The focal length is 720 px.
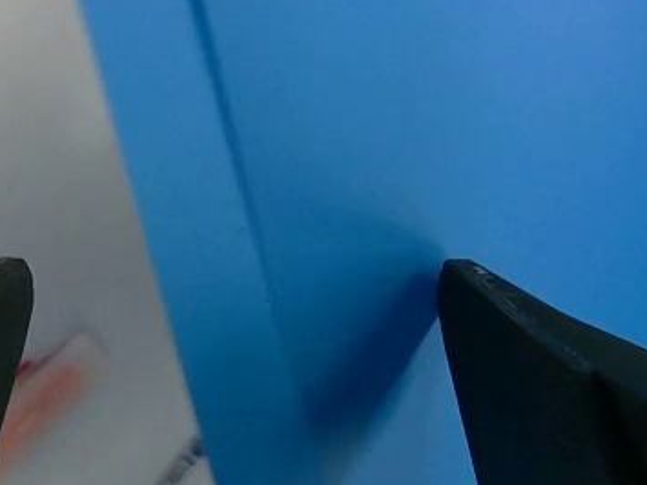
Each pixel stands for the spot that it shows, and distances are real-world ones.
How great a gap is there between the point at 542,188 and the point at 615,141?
25 millimetres

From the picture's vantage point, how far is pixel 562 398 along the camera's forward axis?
93 millimetres

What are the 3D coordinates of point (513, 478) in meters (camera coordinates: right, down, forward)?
(0.028, 0.035, 0.112)

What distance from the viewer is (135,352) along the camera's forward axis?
1.268 ft

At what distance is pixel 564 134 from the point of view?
166 millimetres

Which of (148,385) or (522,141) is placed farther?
(148,385)

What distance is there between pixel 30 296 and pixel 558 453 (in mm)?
109

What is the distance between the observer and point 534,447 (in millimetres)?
103

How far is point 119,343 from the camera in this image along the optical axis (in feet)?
1.249

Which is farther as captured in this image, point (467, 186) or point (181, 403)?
point (181, 403)

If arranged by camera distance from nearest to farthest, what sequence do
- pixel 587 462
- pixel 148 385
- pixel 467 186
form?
pixel 587 462 < pixel 467 186 < pixel 148 385

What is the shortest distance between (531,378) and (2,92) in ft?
1.075

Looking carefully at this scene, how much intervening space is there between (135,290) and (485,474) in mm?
294

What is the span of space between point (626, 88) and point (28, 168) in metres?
0.289

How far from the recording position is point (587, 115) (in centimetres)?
16.8

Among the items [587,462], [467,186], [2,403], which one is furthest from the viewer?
[467,186]

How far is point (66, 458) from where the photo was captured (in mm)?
359

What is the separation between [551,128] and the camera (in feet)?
0.536

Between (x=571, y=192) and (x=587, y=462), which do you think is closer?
(x=587, y=462)

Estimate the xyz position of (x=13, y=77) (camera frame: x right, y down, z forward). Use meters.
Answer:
(-0.161, -0.086, 0.353)

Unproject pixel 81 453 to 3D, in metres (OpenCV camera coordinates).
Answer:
(-0.125, 0.108, 0.364)

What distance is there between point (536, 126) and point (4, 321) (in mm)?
119

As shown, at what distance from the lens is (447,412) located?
0.511 feet
